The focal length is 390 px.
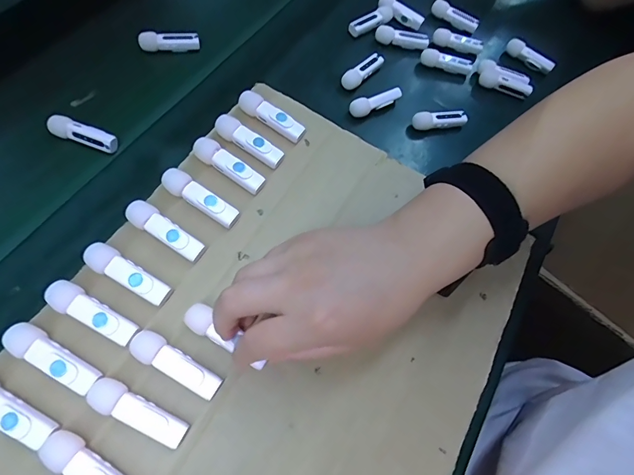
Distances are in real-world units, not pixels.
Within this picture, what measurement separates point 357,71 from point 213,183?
23.0 cm

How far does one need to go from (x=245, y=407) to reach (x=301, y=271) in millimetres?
111

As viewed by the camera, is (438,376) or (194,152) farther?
(194,152)

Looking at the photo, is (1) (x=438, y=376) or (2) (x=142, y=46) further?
(2) (x=142, y=46)

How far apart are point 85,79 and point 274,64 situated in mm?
202

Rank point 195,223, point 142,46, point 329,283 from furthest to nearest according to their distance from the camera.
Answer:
point 142,46 → point 195,223 → point 329,283

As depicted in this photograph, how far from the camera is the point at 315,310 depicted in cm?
21.5

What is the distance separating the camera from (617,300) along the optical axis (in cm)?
71.7

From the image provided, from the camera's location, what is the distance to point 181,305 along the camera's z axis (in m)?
0.285

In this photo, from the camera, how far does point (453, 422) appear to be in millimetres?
284

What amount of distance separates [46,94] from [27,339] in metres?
0.280

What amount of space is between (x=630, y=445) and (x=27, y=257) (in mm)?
429

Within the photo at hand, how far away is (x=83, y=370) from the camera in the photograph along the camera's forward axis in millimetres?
247

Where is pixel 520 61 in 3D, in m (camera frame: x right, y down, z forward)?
(0.270, -0.234, 0.522)

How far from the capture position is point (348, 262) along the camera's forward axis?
232 mm

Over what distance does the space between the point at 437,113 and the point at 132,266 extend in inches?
13.80

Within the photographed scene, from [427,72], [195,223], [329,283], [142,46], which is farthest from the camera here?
[427,72]

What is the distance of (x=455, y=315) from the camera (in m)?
0.314

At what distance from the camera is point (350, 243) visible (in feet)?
0.795

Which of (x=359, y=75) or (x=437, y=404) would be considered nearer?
(x=437, y=404)

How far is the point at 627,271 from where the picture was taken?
0.665 meters

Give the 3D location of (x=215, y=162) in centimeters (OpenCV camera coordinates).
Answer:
(-8.3, -6.2, 32.2)

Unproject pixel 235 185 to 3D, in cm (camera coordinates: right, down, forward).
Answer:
(-6.8, -4.4, 32.8)
